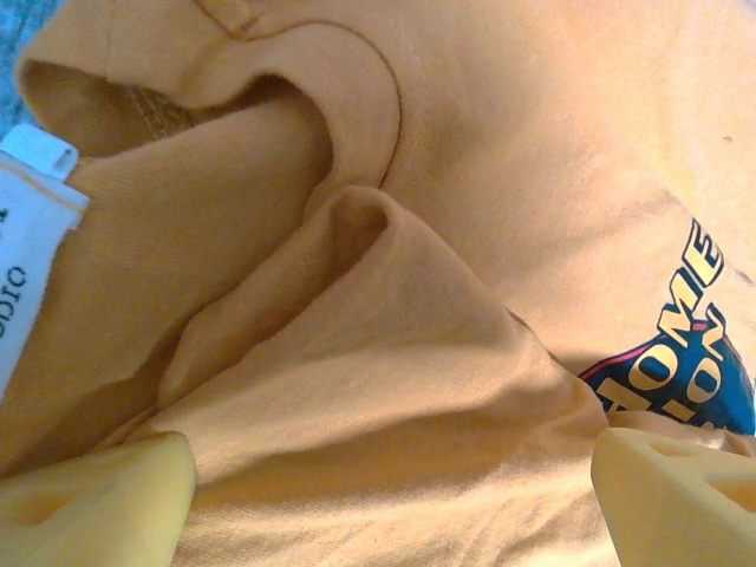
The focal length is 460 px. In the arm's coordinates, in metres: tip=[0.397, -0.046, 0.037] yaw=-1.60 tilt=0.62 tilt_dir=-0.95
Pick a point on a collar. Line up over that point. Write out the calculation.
Collar: at (353, 83)
Going straight down, the gripper lands at: (376, 441)
Gap right in the image ~ -0.005 m
Gap up in the image ~ 0.073 m
Image right, in the arm's axes = (cos(yaw), sin(yaw)) = (cos(-1.60), sin(-1.60)) = (-0.029, -1.000)
Image up, in the arm's axes = (-sin(yaw), cos(yaw)) = (1.000, -0.029)
Move = gap right * image right + gap up * image up = -0.005 * (-0.029, -1.000) + 0.073 * (1.000, -0.029) = (0.073, 0.003) m
Target = tip + move = (0.397, -0.046) + (0.073, 0.003) = (0.470, -0.043) m
Distance to move = sqrt(0.073**2 + 0.003**2) = 0.073 m
Lined up already (within 0.02 m)? 0.073 >= 0.02, so no
